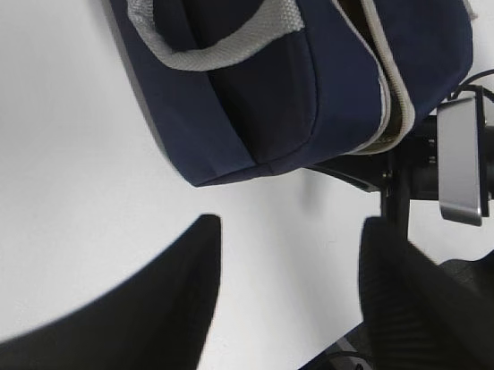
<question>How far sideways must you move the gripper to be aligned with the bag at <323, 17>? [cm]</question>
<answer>1.3cm to the right</answer>
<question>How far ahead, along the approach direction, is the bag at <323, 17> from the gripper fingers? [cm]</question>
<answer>10.1cm</answer>
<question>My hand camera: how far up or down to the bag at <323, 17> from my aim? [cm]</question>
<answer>5.4cm up</answer>
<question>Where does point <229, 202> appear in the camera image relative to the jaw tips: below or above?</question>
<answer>above</answer>
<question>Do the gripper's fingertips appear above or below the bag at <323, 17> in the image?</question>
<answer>below</answer>
